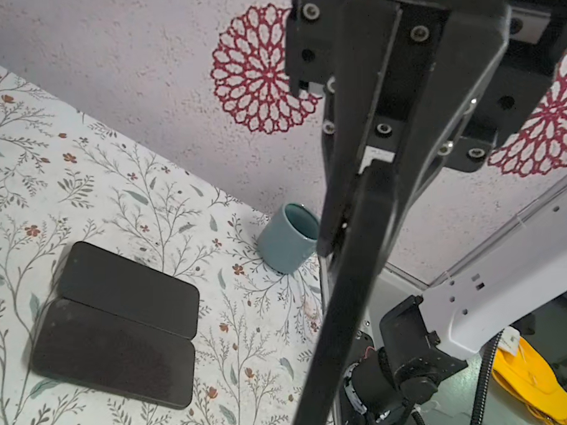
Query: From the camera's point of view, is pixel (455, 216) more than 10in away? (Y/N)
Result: Y
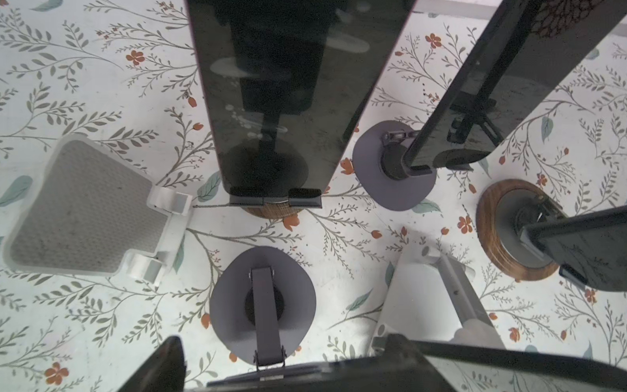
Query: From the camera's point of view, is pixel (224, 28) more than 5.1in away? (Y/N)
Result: N
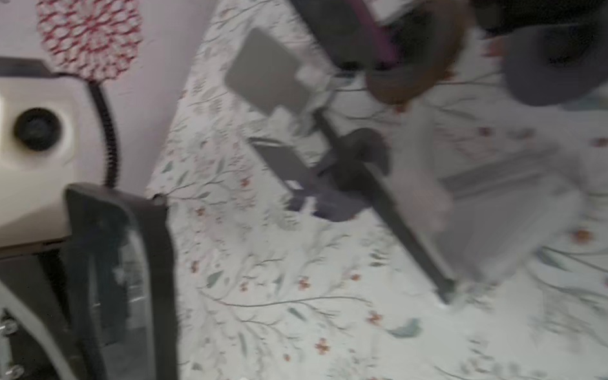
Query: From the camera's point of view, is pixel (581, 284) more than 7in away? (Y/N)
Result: Y
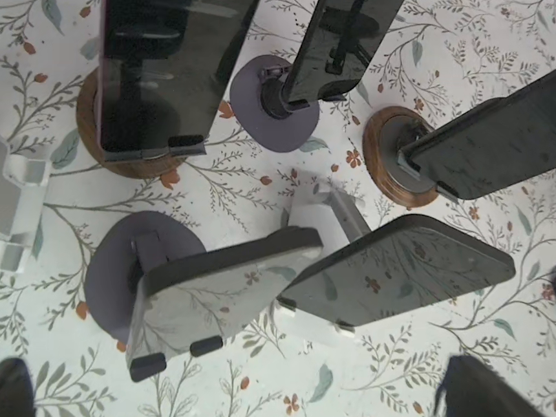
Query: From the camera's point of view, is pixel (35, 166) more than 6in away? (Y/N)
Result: Y
